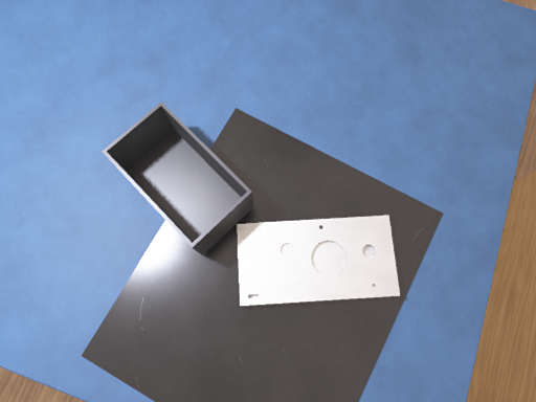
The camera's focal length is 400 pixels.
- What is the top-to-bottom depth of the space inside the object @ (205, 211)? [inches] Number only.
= 3
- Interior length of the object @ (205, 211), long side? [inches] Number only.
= 6
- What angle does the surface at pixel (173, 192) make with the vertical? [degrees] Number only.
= 90
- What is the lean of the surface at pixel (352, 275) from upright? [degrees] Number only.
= 90
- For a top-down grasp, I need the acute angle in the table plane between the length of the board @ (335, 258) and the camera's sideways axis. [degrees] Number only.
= 3
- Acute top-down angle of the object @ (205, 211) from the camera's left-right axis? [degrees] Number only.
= 46
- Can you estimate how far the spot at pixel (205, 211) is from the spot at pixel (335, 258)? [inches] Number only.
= 7
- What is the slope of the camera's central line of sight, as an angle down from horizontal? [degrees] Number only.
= 76
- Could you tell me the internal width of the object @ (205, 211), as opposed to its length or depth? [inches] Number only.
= 3
